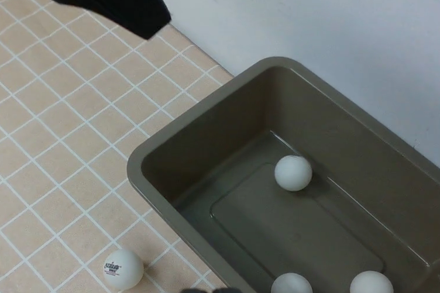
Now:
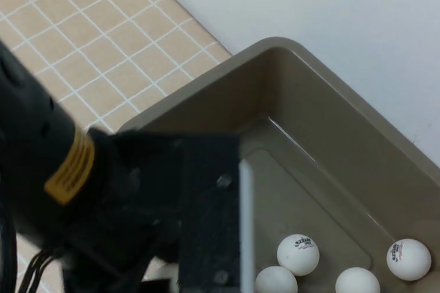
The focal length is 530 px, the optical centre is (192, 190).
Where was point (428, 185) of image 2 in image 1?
[431, 186]
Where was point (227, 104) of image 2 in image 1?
[232, 123]
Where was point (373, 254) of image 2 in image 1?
[384, 256]
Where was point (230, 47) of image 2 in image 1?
[231, 69]
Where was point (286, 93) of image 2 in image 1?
[288, 108]
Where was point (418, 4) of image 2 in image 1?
[404, 16]
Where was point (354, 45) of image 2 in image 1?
[348, 58]
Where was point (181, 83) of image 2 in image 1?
[187, 106]
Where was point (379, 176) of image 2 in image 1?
[383, 181]
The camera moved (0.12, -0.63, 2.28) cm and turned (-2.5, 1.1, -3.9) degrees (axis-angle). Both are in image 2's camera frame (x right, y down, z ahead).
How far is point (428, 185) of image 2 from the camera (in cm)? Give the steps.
In image 1: (431, 186)
Lens distortion: small
With the camera's turn undone = (431, 186) rotated by (2.5, -1.1, 3.9) degrees = (420, 179)
Parallax in x = 420 - 428 = -8 px, too small to triangulate
Depth by eye ≈ 48.8 cm
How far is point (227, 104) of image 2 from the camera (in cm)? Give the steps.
In image 1: (232, 123)
Lens distortion: small
With the camera's turn undone = (232, 123) rotated by (2.5, -1.1, 3.9) degrees = (227, 102)
Parallax in y = 102 - 104 = -2 px, too small to triangulate
Depth by eye ≈ 55.8 cm
